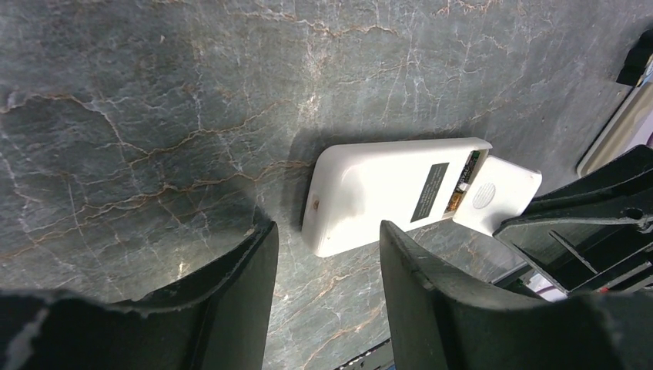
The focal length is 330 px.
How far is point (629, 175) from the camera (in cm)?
21.1
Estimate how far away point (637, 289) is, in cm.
21.4
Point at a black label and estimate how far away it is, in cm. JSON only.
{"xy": [438, 169], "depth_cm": 17.8}
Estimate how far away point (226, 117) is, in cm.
11.3
